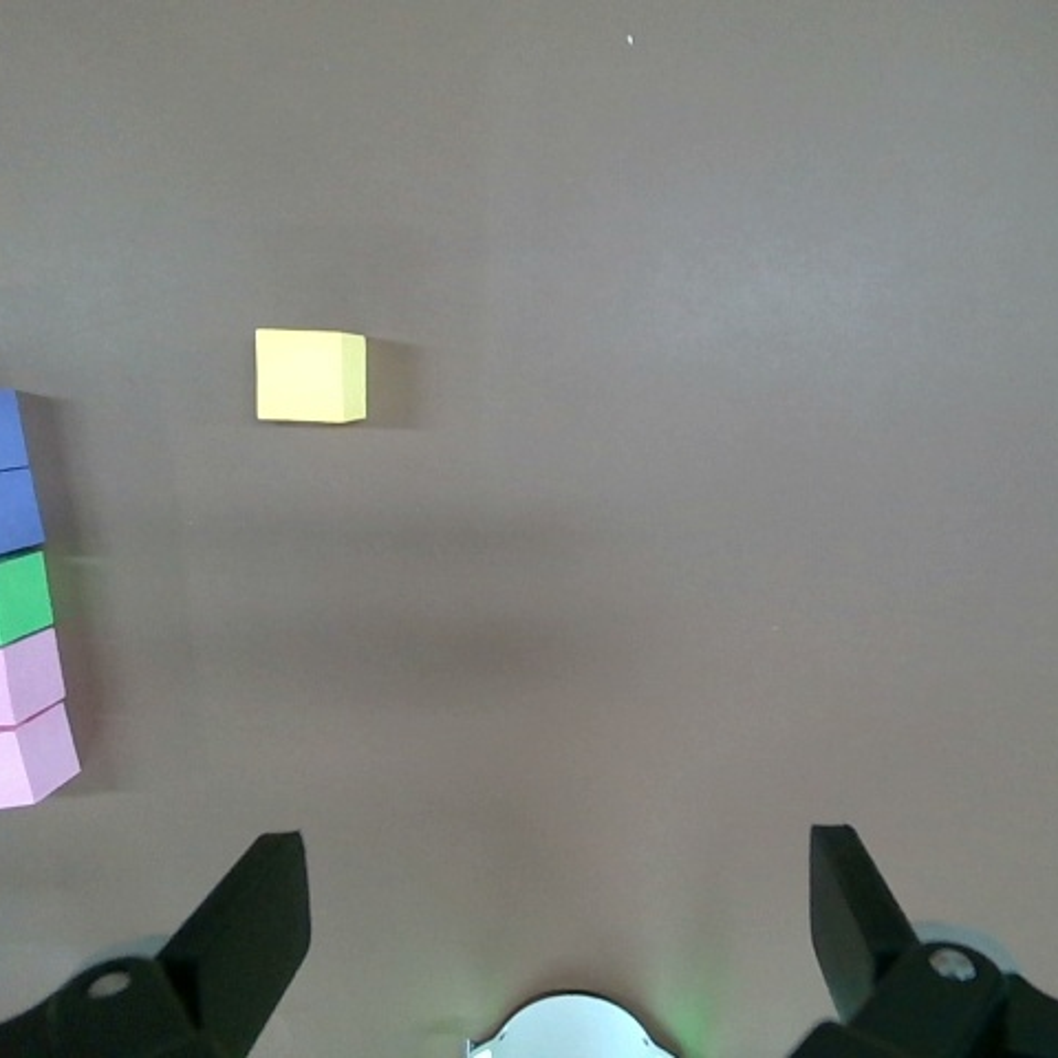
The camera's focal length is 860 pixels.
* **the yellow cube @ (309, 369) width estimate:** 7 cm
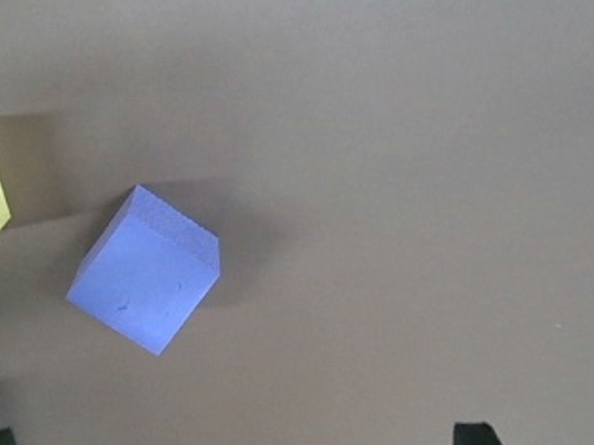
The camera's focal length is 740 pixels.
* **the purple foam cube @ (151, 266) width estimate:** 6 cm
